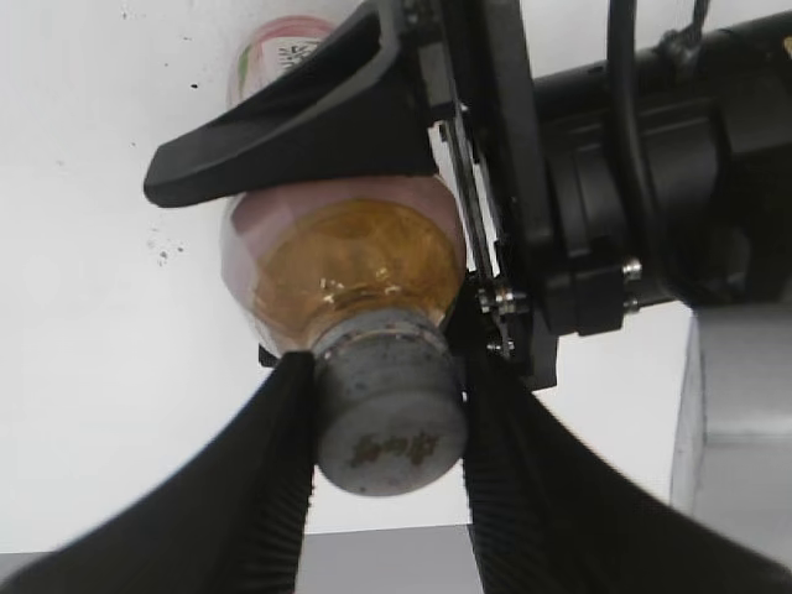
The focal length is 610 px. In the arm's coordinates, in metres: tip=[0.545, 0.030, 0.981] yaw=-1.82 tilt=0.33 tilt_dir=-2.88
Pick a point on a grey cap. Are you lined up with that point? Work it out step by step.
Grey cap: pixel (385, 413)
Going straight down, the gripper lands at: (392, 401)
Offset right in the image ≈ -0.002 m
Offset up in the image ≈ 0.010 m
Image right, in the arm's axes = (cos(yaw), sin(yaw)) = (cos(-1.82), sin(-1.82)) = (-0.247, -0.969)
Image up, in the arm's axes = (-sin(yaw), cos(yaw)) = (0.969, -0.247)
Move = offset right × image right + offset up × image up = -0.002 × (-0.247, -0.969) + 0.010 × (0.969, -0.247) = (0.010, -0.001) m
Target = tip + move = (0.545, 0.030) + (0.010, -0.001) = (0.555, 0.029) m
Length of the move = √(0.010² + (-0.001)²) = 0.010 m
Lined up (within 0.02 m)? 0.010 < 0.02, so yes
